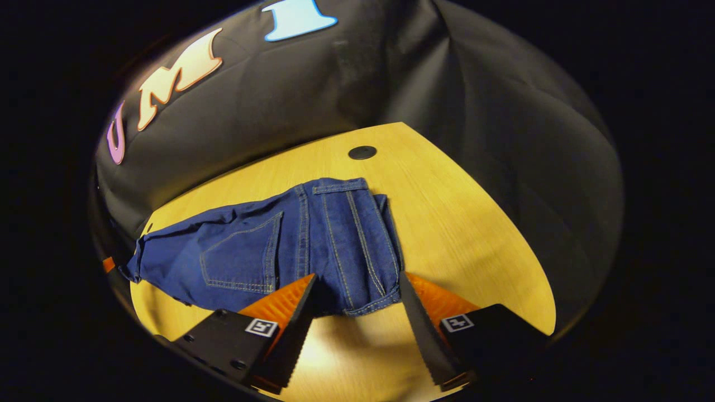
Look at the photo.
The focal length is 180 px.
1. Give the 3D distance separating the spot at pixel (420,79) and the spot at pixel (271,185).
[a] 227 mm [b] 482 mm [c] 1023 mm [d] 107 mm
b
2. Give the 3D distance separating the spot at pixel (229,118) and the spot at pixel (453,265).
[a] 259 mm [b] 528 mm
b
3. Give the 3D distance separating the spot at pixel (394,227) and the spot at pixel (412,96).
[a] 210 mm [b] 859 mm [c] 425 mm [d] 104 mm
c
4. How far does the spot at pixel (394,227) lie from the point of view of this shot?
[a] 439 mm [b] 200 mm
b
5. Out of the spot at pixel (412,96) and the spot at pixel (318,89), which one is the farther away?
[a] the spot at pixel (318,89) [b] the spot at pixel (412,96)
b
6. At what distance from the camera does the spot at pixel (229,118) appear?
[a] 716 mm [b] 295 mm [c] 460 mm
b
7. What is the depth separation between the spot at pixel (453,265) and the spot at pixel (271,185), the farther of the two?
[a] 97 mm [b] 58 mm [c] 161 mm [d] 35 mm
c
